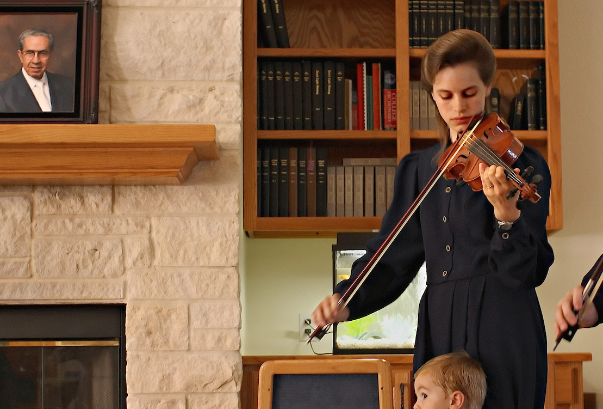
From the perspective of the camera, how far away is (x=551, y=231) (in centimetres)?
350

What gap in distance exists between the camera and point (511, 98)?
3.55 metres

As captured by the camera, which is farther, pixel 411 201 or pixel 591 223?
pixel 591 223

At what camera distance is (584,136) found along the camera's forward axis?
3.66 meters

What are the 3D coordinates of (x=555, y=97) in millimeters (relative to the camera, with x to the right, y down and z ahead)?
(910, -382, 3455)

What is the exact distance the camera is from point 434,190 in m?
2.08

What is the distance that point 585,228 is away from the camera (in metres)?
3.60

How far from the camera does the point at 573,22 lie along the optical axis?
3726 mm

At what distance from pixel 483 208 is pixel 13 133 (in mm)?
1397

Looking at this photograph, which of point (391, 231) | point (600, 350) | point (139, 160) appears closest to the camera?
point (391, 231)

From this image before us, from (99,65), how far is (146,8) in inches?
8.7

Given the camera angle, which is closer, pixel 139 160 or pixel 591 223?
pixel 139 160

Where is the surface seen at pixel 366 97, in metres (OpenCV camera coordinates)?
(0.24, -0.38, 3.52)

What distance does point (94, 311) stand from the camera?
9.63 ft

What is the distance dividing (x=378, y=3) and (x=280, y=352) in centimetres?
137

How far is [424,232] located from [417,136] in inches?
56.3

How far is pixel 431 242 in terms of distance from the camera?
2074 millimetres

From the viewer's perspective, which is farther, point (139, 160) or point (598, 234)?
point (598, 234)

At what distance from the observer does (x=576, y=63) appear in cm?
370

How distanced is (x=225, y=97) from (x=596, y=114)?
60.6 inches

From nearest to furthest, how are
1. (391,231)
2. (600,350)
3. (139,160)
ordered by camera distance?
1. (391,231)
2. (139,160)
3. (600,350)

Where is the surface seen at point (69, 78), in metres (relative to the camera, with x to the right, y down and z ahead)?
(-0.67, -0.36, 2.93)

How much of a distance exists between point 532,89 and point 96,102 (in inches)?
61.4
